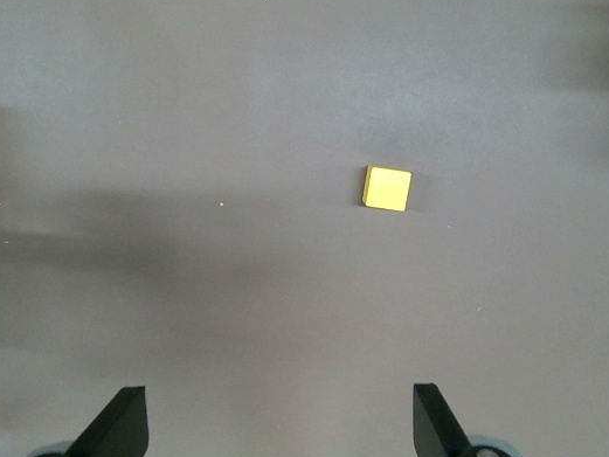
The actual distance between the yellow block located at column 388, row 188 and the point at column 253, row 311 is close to 10.3 in.
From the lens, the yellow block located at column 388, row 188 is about 22.3 in away.
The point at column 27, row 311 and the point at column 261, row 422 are 15.2 in apart.
